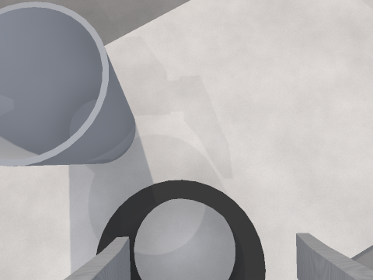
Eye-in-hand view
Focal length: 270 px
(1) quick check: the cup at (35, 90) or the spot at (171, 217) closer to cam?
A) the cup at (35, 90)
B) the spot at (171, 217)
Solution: A
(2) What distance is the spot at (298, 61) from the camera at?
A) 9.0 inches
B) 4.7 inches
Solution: A
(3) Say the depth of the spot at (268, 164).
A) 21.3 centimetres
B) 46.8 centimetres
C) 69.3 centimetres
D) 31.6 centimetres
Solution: A
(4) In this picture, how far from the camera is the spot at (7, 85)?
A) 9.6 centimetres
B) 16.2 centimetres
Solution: B
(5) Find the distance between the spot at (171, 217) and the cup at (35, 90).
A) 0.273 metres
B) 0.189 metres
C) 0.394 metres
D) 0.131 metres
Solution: D
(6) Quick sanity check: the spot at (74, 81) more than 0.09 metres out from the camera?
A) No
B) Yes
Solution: B
